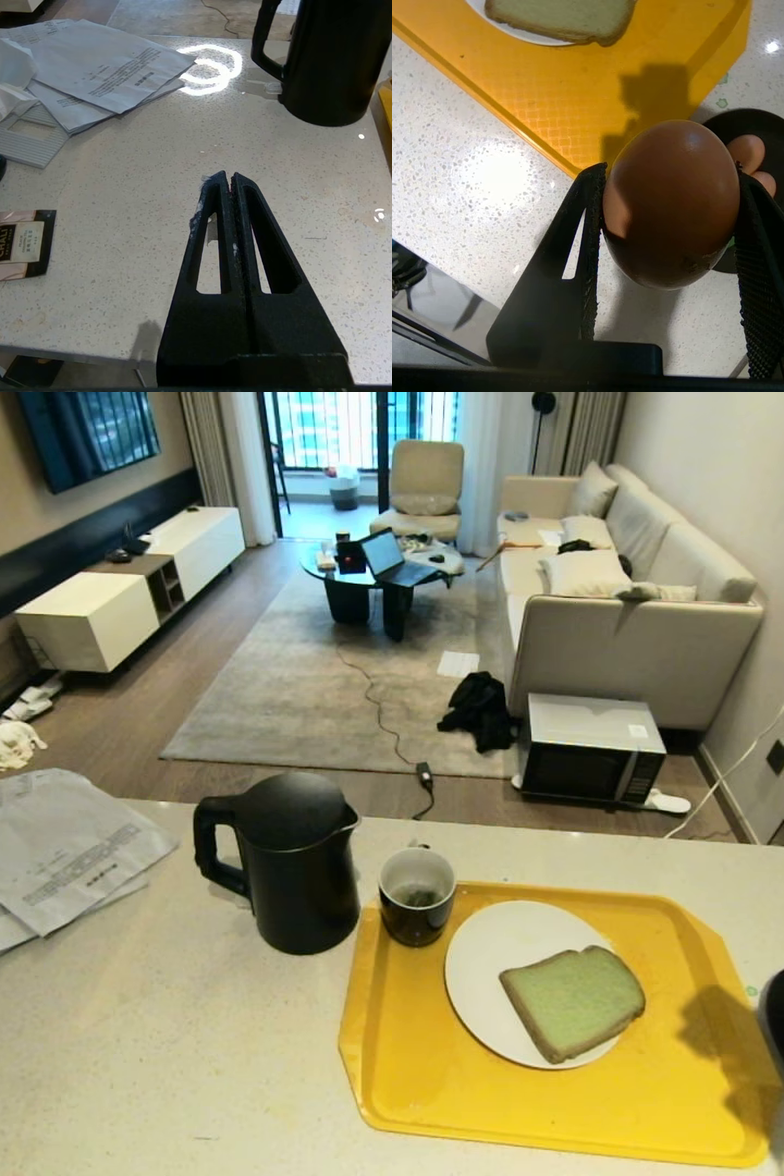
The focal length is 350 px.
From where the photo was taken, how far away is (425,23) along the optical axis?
1.204 ft

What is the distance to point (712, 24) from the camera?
38.5 cm

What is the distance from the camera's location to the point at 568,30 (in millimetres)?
347

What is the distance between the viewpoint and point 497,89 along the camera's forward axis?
1.256 feet

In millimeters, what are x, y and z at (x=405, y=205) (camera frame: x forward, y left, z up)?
(399, 192, -10)

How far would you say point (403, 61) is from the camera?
0.374 meters

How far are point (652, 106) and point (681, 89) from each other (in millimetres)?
37

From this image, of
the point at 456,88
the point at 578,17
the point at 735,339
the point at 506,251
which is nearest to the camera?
the point at 578,17

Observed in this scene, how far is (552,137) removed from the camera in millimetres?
395

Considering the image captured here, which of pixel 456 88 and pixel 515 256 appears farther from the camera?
pixel 515 256

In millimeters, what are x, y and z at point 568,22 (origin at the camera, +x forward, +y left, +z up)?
(346, 18, 171)

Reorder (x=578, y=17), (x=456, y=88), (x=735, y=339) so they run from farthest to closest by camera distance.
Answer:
(x=735, y=339) > (x=456, y=88) > (x=578, y=17)

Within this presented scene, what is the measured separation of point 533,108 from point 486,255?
0.564ft

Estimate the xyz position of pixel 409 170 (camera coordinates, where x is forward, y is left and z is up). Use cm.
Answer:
(39.3, 18.6, 2.7)

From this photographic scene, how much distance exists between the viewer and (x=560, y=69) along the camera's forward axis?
0.384 meters

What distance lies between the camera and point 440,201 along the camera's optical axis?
40.0 centimetres

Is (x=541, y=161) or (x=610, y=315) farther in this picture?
(x=610, y=315)

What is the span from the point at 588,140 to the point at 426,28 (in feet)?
0.635

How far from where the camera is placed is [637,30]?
382 mm

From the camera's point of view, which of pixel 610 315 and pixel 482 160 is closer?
pixel 482 160

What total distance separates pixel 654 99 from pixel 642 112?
0.021 m

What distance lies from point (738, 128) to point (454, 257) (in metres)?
0.358

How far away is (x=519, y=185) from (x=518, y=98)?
0.095 metres
